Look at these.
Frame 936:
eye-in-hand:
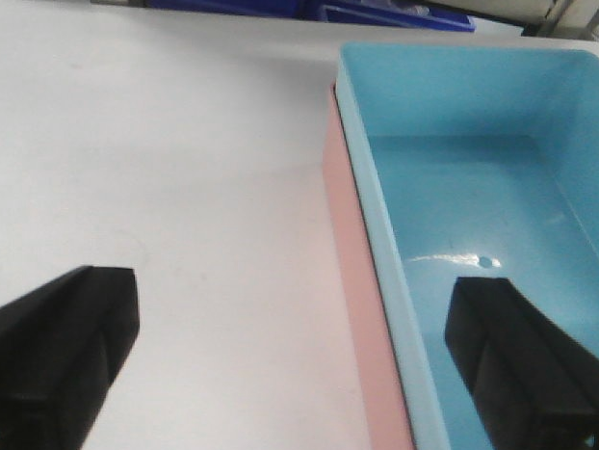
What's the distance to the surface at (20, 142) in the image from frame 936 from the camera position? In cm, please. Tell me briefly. Around 39.8 cm.
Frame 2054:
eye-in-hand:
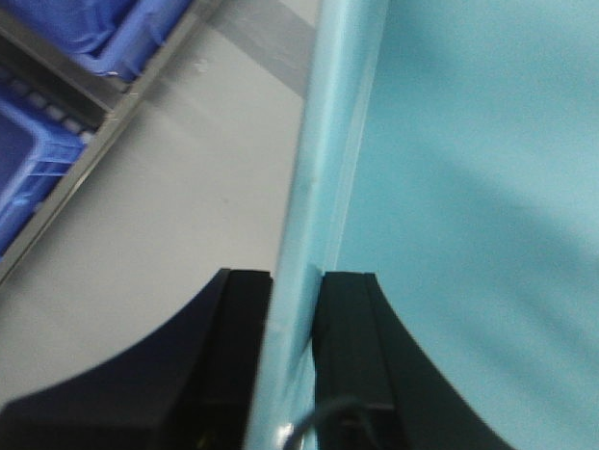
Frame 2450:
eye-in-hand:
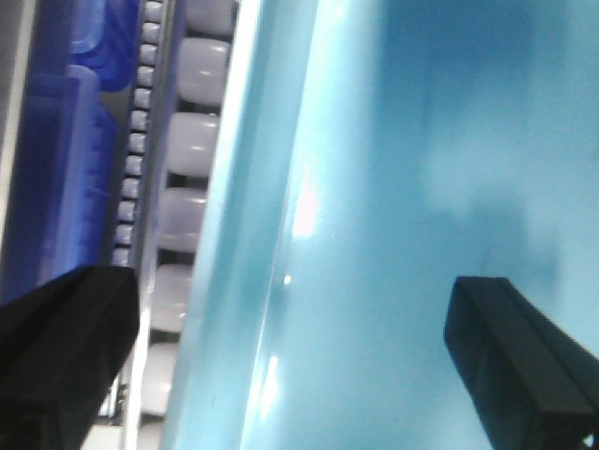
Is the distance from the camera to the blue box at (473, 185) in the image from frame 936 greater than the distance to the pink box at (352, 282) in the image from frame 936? Yes
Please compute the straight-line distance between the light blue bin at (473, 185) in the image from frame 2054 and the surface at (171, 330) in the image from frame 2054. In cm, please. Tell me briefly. Around 12.7 cm.
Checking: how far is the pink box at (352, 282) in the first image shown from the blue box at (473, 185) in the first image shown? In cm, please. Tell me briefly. The distance is about 17.9 cm.
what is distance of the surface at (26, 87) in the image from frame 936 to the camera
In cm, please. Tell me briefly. The depth is 43.3 cm.
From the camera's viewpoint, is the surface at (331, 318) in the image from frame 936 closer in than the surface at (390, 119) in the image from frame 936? Yes
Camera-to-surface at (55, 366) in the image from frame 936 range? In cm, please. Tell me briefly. 7.8 cm or so.
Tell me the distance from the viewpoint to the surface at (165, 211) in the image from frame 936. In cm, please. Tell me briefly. 38.5 cm from the camera.
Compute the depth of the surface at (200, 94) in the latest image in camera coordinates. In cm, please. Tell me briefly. Its depth is about 22.4 cm.
